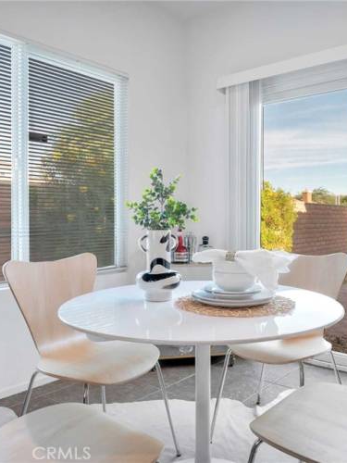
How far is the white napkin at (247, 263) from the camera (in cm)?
154.4
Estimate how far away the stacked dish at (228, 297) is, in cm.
155.6
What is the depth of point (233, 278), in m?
1.579
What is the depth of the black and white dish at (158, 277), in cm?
165.8
